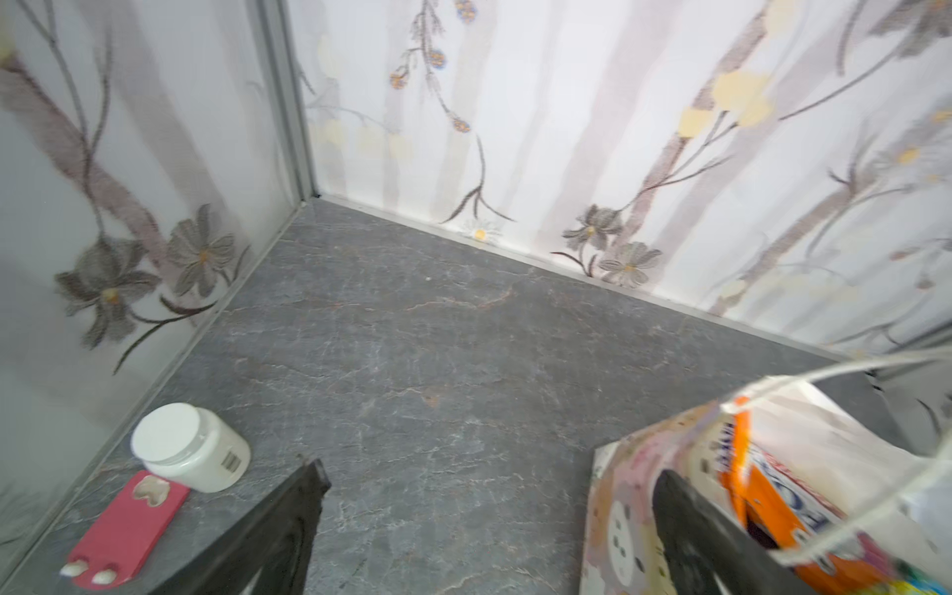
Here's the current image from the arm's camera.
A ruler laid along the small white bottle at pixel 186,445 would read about 9.9 centimeters.
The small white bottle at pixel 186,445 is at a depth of 24.6 centimeters.
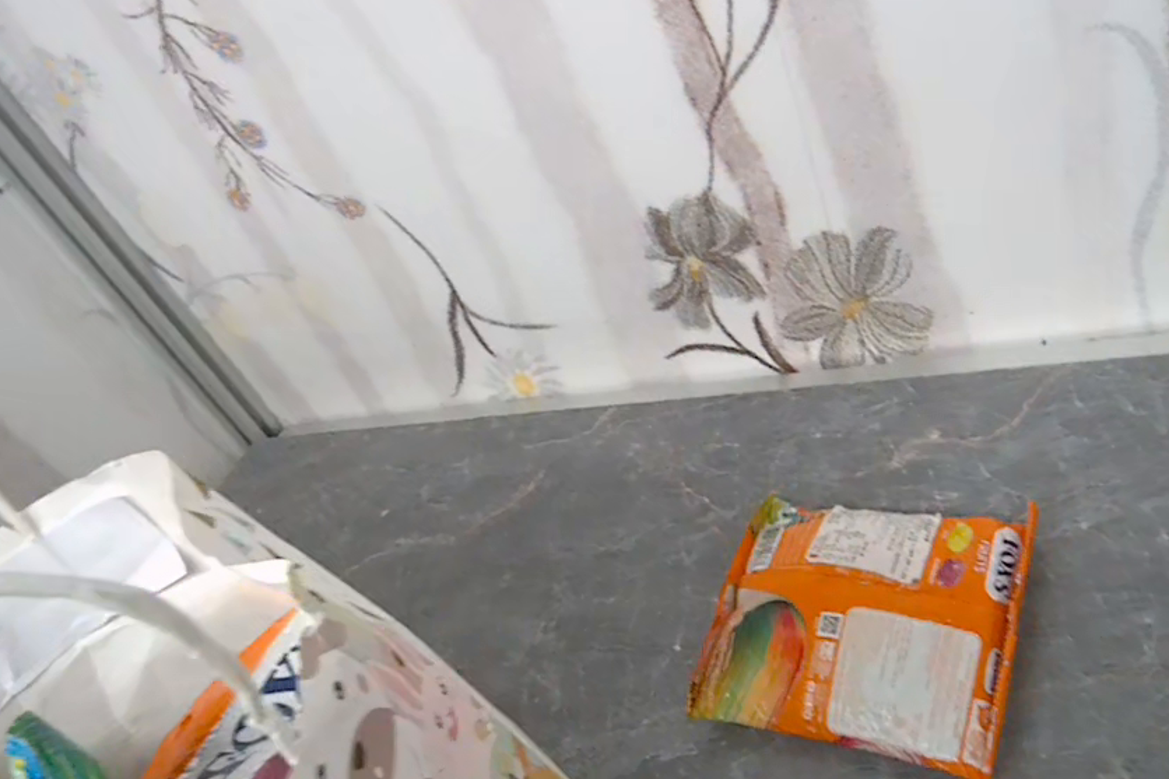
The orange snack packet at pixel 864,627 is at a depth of 45.1 centimeters.
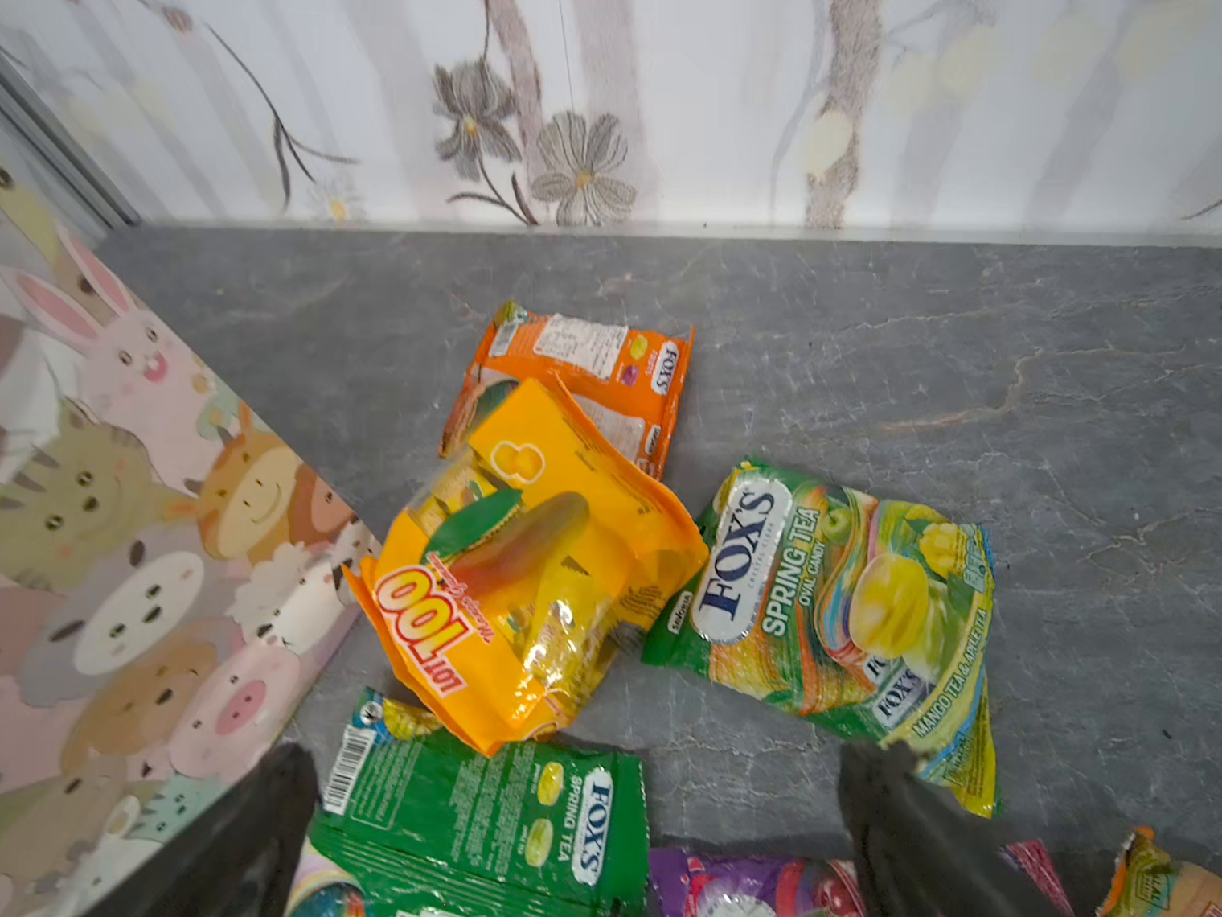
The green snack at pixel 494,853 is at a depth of 25.0 centimeters.
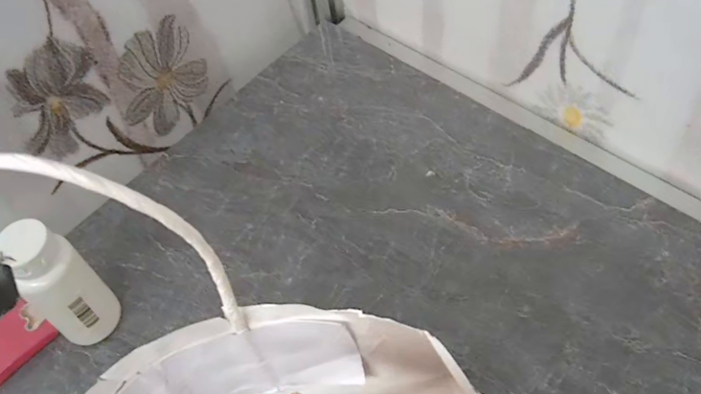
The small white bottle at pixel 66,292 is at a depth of 48.3 centimeters.
